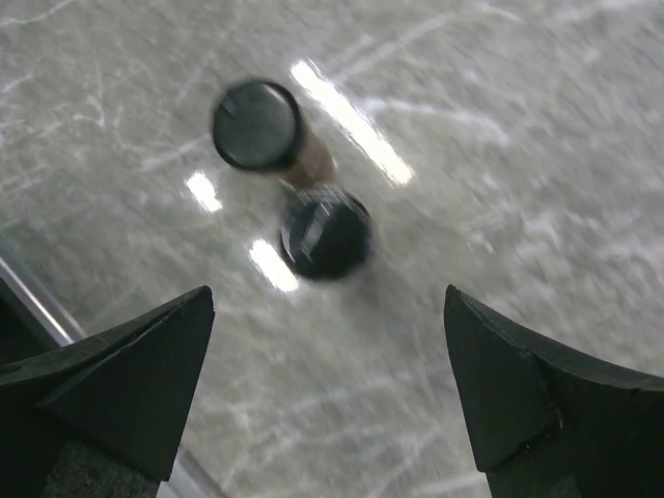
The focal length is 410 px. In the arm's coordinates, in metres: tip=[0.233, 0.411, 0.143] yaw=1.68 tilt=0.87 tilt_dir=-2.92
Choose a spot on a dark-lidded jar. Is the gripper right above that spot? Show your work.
Dark-lidded jar: at (264, 135)
Where the gripper would land: (359, 272)
Offset right in the picture ≈ -0.030 m
Offset up in the picture ≈ 0.066 m
Picture right, in the arm's axes = (cos(yaw), sin(yaw)) = (cos(1.68), sin(1.68)) = (-0.109, 0.994)
Picture up, in the arm's axes = (-sin(yaw), cos(yaw)) = (-0.994, -0.109)
Move = offset right × picture right + offset up × picture up = -0.030 × (-0.109, 0.994) + 0.066 × (-0.994, -0.109) = (-0.062, -0.037) m
New position = tip + move = (0.233, 0.411) + (-0.062, -0.037) = (0.171, 0.374) m
Length of the move = √((-0.062)² + (-0.037)²) = 0.072 m
Lined up (within 0.02 m)? 0.072 ≥ 0.02, so no
